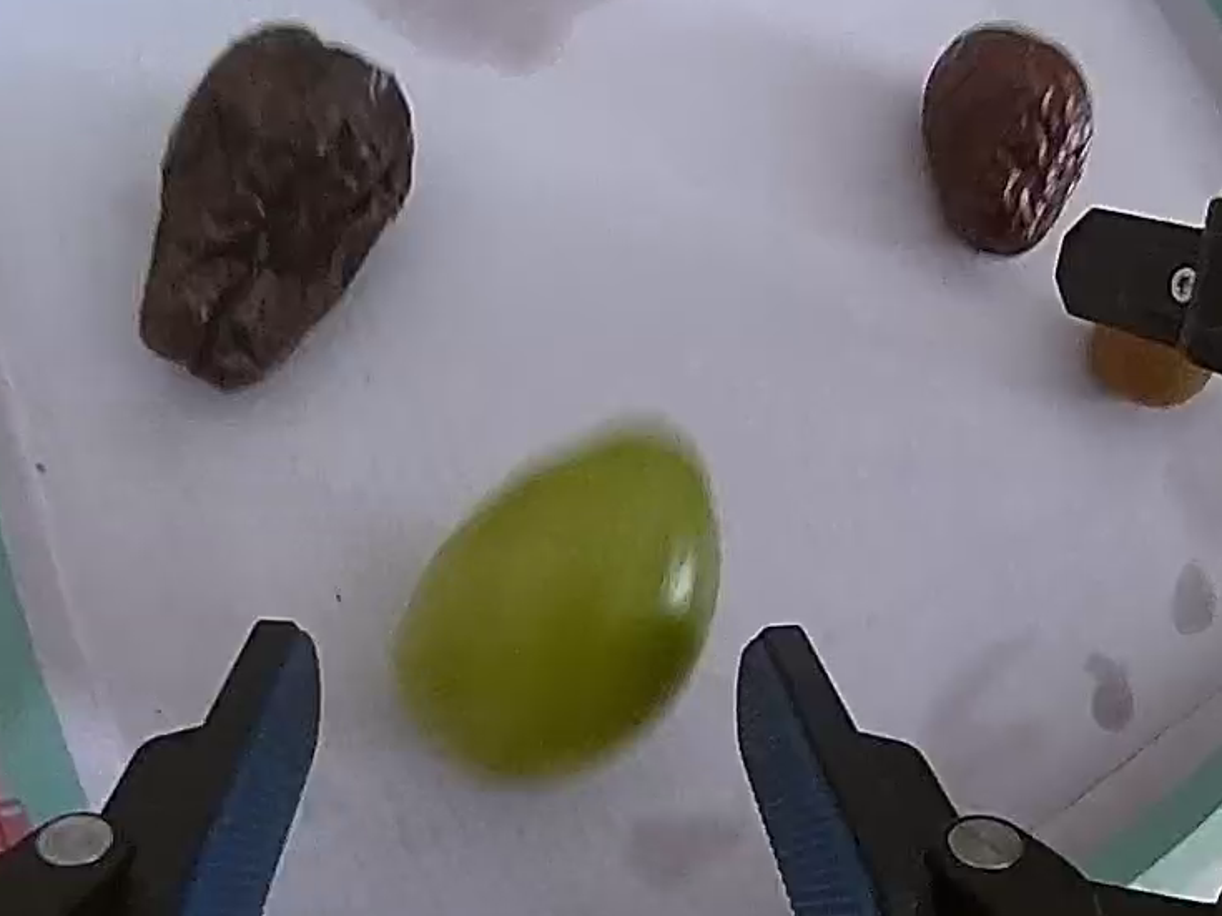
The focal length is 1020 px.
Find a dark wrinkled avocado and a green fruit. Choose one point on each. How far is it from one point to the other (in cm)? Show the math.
Dark wrinkled avocado: pixel (283, 177), depth ≈ 13.7 cm
Green fruit: pixel (561, 612), depth ≈ 12.0 cm
Difference in the image plane ≈ 6.7 cm
Depth difference = 13.7 - 12.0 = 1.7 cm
Distance = sqrt(difference in the image plane^2 + depth difference^2) = sqrt(6.7^2 + 1.7^2) = 6.9 cm
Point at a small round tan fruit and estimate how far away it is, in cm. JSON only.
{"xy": [1143, 371], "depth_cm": 16.4}
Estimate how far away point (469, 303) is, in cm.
16.4
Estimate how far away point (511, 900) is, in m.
0.139
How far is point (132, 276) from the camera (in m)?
0.157
